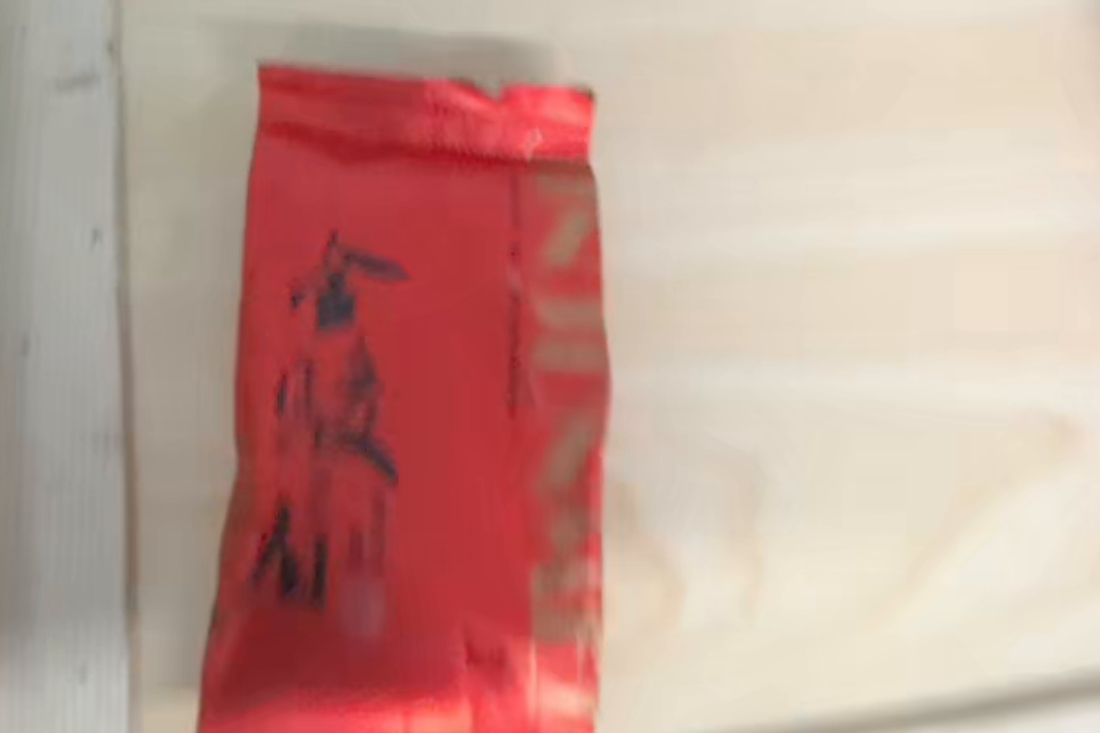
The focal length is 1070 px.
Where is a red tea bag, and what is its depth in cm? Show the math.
Position in the image: (399, 656)
Endpoints: (238, 452), (600, 480)
Size in pixels = sqrt((600 - 238)^2 + (480 - 452)^2) = 363 px
Physical size ≈ 5.2 cm
Distance = focal length * physical size / size in pixels = 1070 * 5.2 / 363 = 15.3 cm
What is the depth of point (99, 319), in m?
0.17
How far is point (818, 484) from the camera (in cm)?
17.6
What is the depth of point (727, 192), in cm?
18.9
